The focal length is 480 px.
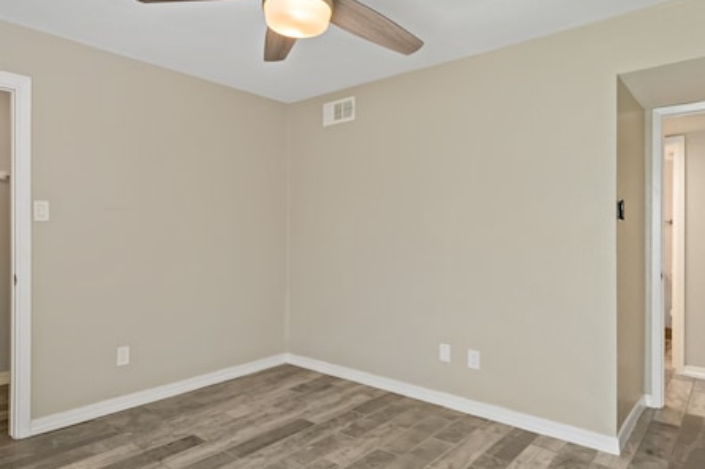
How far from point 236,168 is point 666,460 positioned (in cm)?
349

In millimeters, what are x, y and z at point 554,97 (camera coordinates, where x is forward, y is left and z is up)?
(2968, -1221, 839)

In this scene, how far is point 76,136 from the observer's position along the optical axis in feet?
9.80

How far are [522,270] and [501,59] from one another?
54.7 inches

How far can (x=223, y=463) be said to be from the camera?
252cm

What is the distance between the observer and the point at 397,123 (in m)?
3.69

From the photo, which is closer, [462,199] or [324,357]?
[462,199]

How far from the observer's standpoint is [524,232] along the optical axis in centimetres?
310

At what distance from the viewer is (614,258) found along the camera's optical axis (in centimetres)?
277

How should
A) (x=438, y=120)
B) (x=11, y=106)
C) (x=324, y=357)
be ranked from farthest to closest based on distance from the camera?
(x=324, y=357) > (x=438, y=120) > (x=11, y=106)

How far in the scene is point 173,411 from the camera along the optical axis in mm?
3213

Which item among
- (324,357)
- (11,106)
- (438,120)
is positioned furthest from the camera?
(324,357)

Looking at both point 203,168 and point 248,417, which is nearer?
point 248,417

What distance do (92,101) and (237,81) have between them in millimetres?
1127

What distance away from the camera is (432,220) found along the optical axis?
352 centimetres

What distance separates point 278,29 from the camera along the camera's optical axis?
1817 mm

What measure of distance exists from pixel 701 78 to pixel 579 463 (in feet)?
7.40

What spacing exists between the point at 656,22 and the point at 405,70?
5.13 ft

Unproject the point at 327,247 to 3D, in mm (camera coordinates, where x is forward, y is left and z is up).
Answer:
(4167, 223, -110)

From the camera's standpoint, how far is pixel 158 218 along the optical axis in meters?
3.45

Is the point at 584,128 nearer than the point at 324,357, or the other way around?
the point at 584,128

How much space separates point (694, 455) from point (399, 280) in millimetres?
2013

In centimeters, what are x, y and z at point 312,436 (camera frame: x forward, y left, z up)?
(288, 25, -122)
